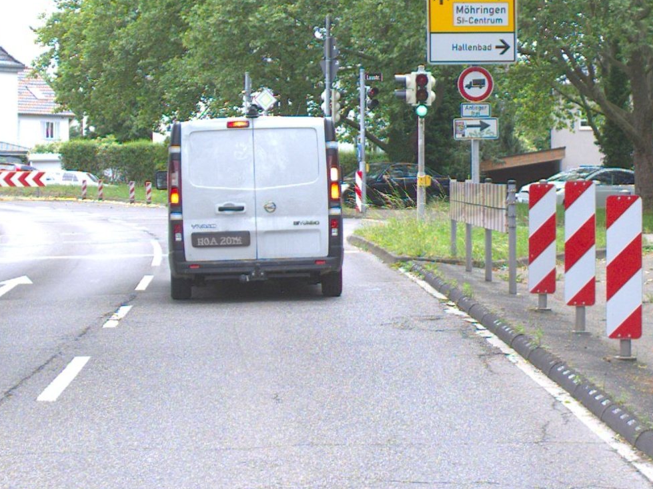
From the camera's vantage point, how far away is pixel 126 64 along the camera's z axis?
262 ft

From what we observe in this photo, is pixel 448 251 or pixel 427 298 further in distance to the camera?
pixel 448 251

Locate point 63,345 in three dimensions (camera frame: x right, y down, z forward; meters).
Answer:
(-2.20, 0.84, 19.09)

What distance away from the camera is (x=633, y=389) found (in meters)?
14.3

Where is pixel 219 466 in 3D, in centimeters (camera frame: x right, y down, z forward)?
(-53, 110, 1144)

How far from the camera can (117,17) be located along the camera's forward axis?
7940 centimetres

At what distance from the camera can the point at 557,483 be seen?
1088 centimetres

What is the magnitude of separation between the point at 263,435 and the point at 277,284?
34.3ft

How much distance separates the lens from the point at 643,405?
13200 mm

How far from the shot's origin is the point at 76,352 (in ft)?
60.2

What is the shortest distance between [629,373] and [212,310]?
27.6 ft

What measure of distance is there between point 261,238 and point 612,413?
10241 millimetres

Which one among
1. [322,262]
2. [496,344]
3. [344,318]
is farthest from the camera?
[322,262]

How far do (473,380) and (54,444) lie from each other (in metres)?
4.04

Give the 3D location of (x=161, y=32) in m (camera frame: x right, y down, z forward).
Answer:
(-5.67, -7.26, 78.51)

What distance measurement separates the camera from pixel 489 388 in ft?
49.9

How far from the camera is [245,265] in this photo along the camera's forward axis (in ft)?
76.6

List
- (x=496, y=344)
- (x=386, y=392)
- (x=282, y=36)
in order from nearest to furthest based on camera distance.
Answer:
1. (x=386, y=392)
2. (x=496, y=344)
3. (x=282, y=36)

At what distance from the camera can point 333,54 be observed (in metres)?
73.3

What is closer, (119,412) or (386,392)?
(119,412)

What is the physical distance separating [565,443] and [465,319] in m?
8.98

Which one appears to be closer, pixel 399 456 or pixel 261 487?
pixel 261 487

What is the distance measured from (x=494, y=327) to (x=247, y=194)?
3975 mm
